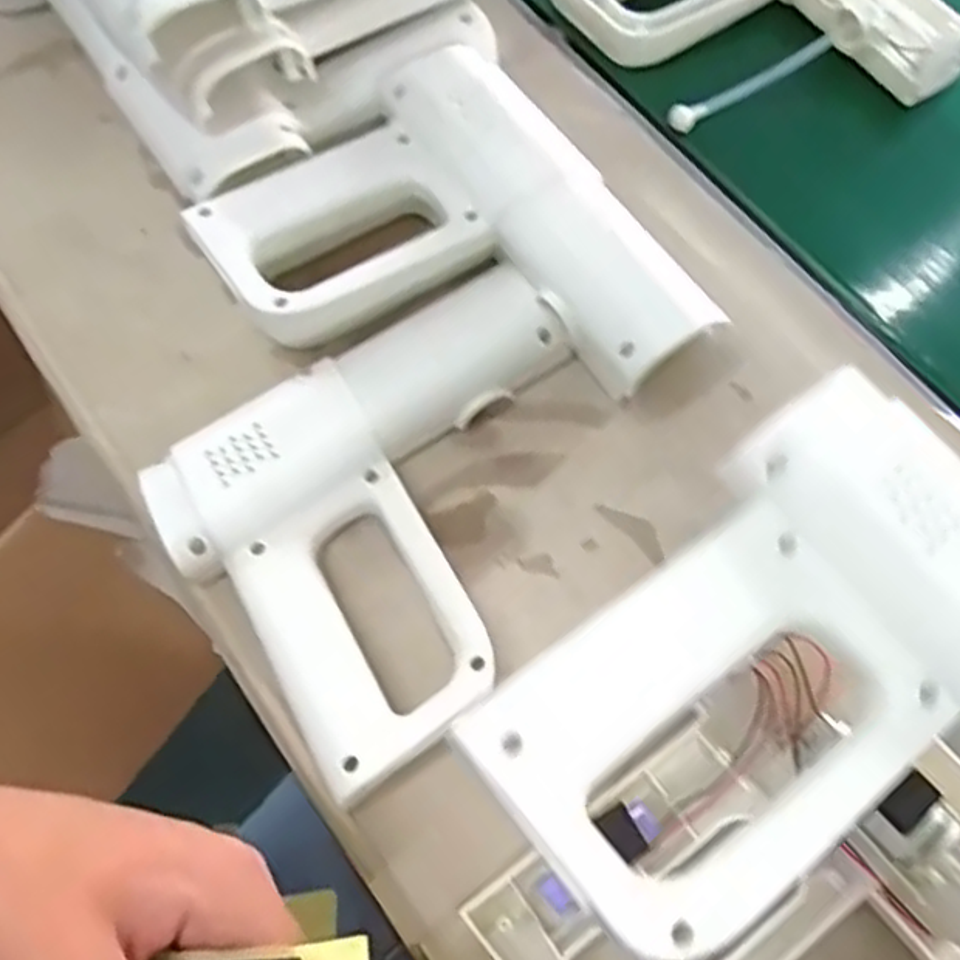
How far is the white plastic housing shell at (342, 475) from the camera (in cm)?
42.7
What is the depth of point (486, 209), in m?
0.421
